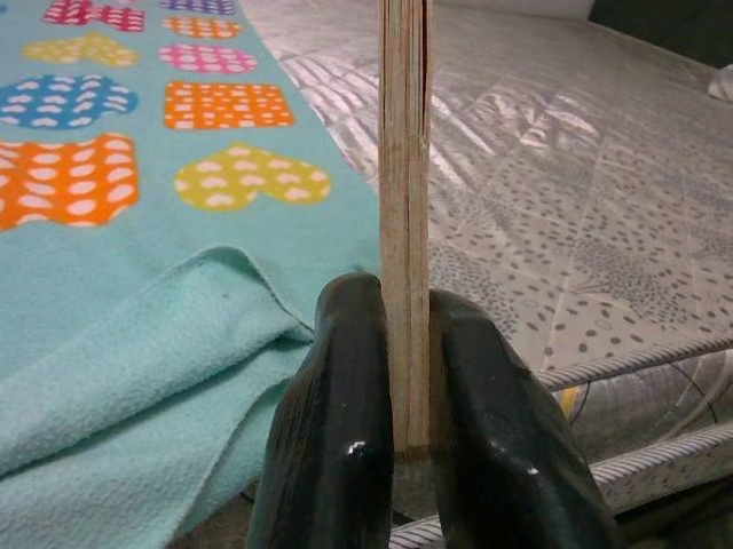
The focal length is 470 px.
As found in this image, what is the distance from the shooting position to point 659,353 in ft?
1.015

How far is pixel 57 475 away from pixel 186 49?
0.642 metres

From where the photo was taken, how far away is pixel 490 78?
81.5 cm

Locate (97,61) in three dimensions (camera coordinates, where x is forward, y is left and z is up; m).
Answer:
(0.569, 0.339, 0.262)

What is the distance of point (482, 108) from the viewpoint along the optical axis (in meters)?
0.673

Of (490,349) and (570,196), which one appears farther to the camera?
(570,196)

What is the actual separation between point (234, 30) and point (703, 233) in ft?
2.477

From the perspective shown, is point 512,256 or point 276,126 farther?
point 276,126

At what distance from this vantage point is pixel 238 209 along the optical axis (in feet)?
1.180

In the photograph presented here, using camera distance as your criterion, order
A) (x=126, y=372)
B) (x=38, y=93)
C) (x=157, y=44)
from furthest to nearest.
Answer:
(x=157, y=44) → (x=38, y=93) → (x=126, y=372)

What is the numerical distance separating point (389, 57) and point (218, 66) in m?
0.629

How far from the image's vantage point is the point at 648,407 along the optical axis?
29.6cm

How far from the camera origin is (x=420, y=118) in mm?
88

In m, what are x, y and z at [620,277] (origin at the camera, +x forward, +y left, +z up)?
(0.374, -0.201, -0.004)

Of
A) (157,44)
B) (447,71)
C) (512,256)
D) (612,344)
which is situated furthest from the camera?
(447,71)

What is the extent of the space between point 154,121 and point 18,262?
0.779 ft

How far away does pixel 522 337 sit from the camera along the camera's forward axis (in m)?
0.298

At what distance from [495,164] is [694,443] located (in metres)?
0.321

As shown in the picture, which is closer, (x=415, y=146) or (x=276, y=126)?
(x=415, y=146)

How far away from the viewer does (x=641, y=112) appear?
79.6 cm

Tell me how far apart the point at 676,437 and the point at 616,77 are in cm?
94.3

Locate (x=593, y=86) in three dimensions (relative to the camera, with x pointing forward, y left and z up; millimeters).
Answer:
(899, -433, 364)

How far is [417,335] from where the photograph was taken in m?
0.083
